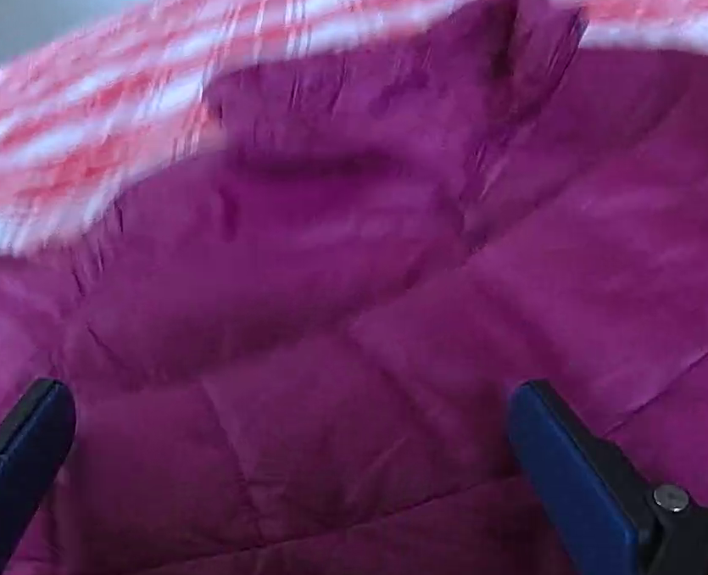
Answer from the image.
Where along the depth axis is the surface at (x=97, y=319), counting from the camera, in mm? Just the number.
176
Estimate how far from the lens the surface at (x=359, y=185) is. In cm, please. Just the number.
23.1
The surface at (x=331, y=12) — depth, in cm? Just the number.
51.0
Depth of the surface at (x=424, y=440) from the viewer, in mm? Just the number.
138
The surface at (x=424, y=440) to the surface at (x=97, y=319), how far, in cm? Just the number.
12.3
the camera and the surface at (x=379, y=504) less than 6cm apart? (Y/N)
N
